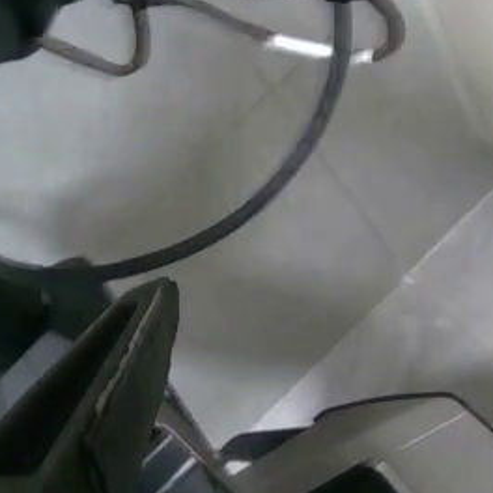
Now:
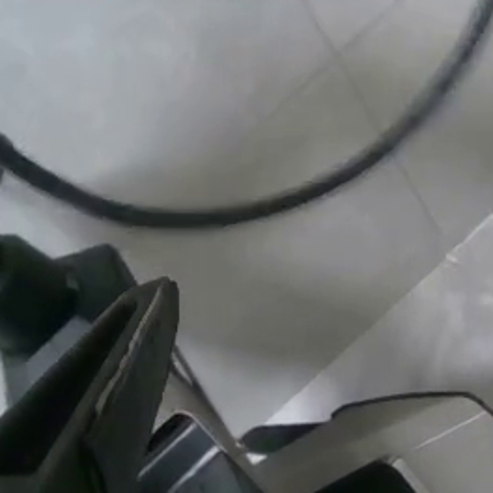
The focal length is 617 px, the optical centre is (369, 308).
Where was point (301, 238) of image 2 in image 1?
[276, 243]
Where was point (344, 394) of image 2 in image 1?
[325, 399]
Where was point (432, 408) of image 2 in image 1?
[414, 409]
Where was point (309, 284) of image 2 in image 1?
[286, 289]
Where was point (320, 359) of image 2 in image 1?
[301, 363]
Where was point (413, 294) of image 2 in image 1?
[392, 295]
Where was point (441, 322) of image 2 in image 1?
[421, 322]
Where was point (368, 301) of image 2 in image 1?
[347, 304]
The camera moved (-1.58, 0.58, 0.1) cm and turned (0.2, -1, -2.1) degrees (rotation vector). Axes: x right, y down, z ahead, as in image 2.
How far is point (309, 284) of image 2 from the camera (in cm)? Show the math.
Match in image 1: (286, 289)
Lens distortion: small
With the camera's turn undone = (286, 289) rotated by (-0.2, 1, 2.1) degrees = (298, 288)
Shift in x = 298 - 309 = -11 px
Pixels from centre = 298 - 369 = -71 px
Depth = (focal length * move right - pixels from centre * move ahead) / shift = (617 * (-1.58) - (-71) * 0.1) / (-11) = (-974.86 - (-7.1)) / (-11) = -967.76 / (-11) = 88.0 cm
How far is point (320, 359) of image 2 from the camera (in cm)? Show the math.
Match in image 1: (301, 363)
Lens distortion: small
With the camera's turn undone = (301, 363) rotated by (-0.2, 1, 2.1) degrees = (310, 363)
Shift in x = 310 - 320 = -10 px
Pixels from centre = 310 - 369 = -59 px
Depth = (focal length * move right - pixels from centre * move ahead) / shift = (617 * (-1.58) - (-59) * 0.1) / (-10) = (-974.86 - (-5.9)) / (-10) = -968.96 / (-10) = 96.9 cm
